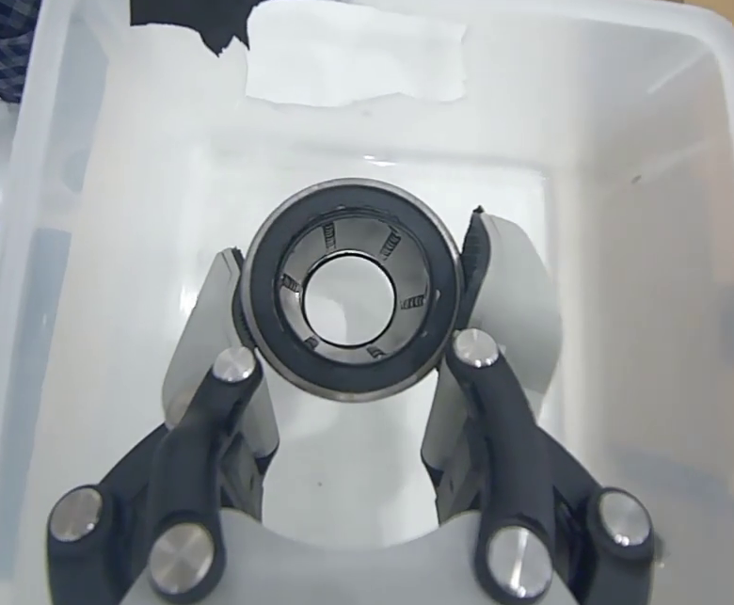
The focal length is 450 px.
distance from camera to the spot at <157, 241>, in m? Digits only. 0.190
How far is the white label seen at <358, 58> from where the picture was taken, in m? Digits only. 0.139
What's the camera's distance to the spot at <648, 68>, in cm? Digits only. 13.4
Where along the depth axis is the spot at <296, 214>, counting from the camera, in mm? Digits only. 111
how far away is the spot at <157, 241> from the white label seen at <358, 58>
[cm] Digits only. 11.4
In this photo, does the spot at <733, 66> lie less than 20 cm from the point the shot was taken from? yes
